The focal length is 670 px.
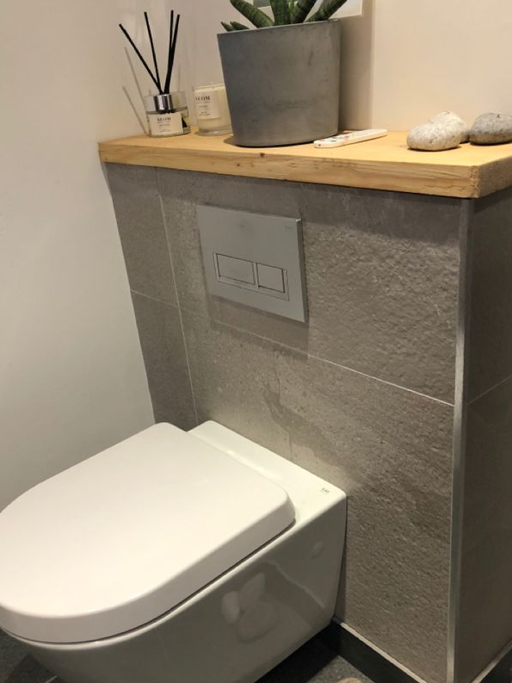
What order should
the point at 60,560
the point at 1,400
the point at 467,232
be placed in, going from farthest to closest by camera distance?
the point at 1,400, the point at 60,560, the point at 467,232

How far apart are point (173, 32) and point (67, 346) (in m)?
0.62

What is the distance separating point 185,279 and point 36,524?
19.2 inches

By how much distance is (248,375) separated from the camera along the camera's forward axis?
3.72 feet

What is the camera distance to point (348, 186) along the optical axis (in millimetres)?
828

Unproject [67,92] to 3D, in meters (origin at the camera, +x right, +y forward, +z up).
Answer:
(-0.33, 1.19, 0.44)

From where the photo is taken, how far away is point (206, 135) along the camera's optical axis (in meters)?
1.16

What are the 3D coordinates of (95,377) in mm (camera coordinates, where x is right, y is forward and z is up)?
(-328, 1361, -74)

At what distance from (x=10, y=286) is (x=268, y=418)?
52 cm

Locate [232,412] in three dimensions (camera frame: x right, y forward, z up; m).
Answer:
(-0.04, 1.21, -0.13)

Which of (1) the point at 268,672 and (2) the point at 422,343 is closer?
(2) the point at 422,343

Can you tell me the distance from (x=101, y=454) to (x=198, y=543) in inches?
12.3

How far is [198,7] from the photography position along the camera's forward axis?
1.19 m

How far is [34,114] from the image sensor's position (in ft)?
3.81

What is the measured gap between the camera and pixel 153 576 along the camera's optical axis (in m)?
0.82

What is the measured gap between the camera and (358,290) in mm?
874

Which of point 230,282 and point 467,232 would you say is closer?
point 467,232

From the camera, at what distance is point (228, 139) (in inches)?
42.2

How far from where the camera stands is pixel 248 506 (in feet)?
3.03

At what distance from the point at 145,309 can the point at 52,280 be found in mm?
196

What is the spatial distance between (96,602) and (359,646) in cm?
53

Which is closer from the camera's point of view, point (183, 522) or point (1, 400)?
point (183, 522)

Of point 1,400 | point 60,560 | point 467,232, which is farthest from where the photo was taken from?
point 1,400
